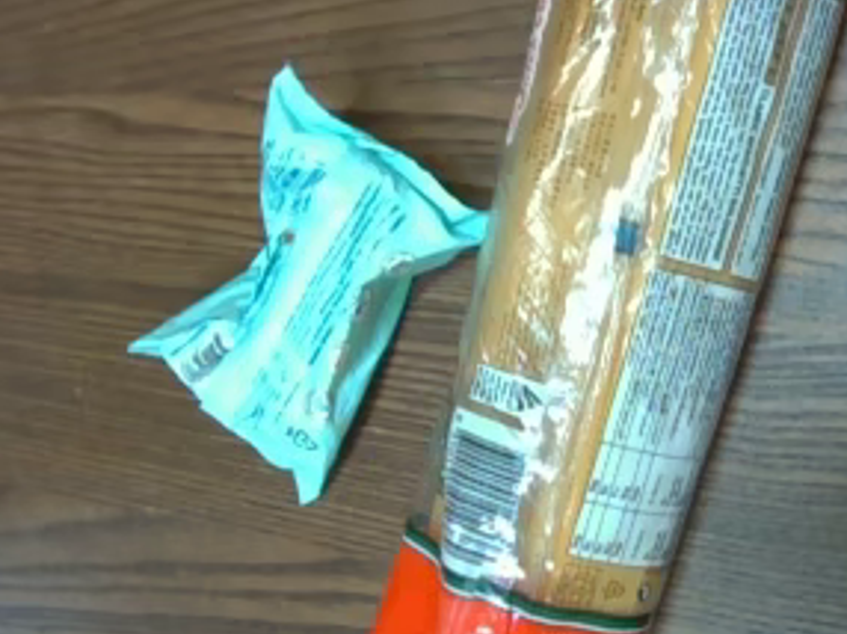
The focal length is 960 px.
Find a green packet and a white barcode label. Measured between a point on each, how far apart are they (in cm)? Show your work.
Green packet: at (270, 348), depth ≈ 31.1 cm
White barcode label: at (490, 454), depth ≈ 26.2 cm
Difference across the image ≈ 7.8 cm
Depth difference = 31.1 - 26.2 = 4.9 cm
Straight-line distance = √(difference across the image² + depth difference²) = √(7.8² + 4.9²) = 9.2 cm
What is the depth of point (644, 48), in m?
0.239
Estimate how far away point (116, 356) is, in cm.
38.3
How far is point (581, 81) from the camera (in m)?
0.246
